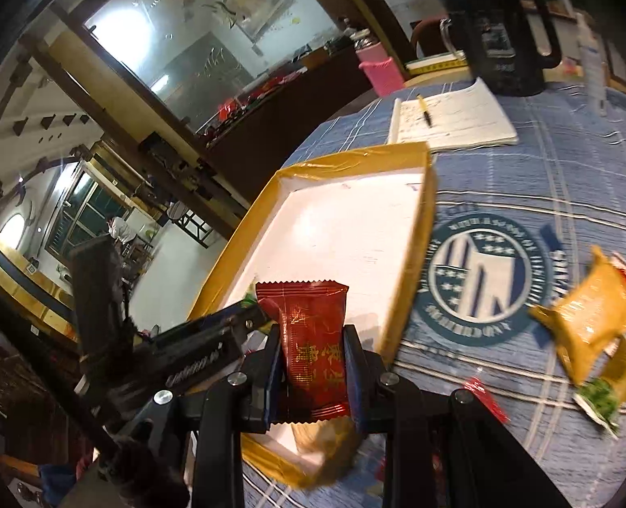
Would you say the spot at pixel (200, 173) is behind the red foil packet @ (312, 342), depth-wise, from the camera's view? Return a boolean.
True
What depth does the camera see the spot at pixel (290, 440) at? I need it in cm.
It's about 15.5 cm away.
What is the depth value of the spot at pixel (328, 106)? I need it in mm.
Depth: 1219 mm.
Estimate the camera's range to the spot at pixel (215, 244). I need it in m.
2.345 m.
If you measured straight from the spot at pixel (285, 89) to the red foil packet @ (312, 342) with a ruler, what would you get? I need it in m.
Close to 1.330 m.
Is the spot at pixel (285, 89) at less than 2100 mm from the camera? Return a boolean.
True
